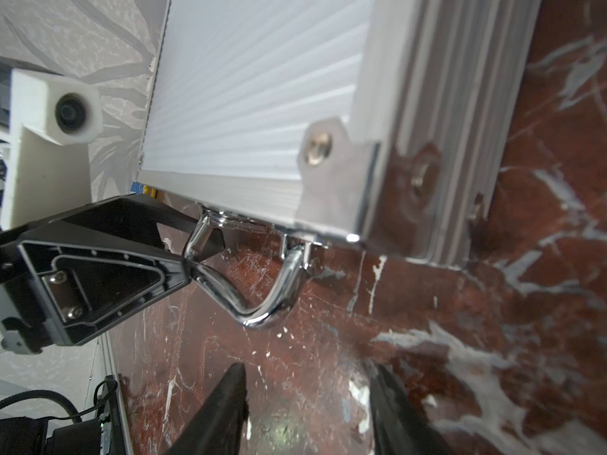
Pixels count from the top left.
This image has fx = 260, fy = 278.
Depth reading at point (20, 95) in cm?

Approximately 12.7 cm.

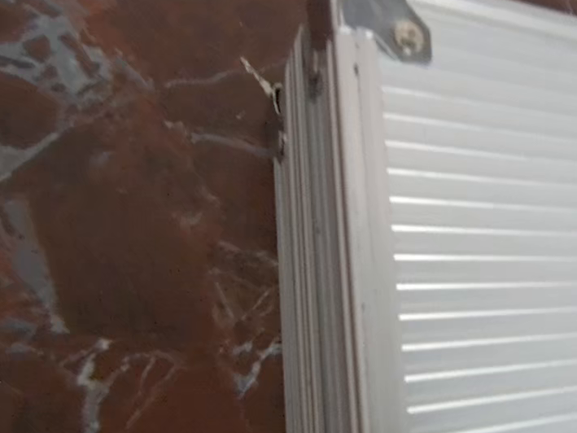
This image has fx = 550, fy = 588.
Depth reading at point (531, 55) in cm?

Approximately 11.7 cm.

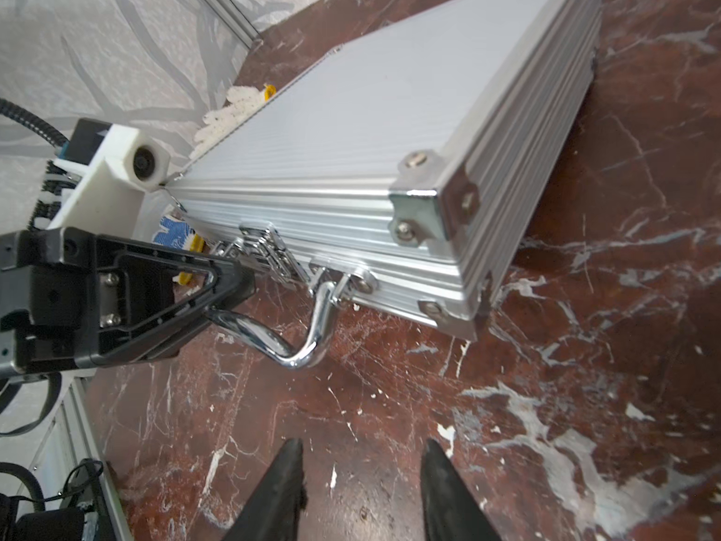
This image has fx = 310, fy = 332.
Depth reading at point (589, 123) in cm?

Approximately 19.8 cm.

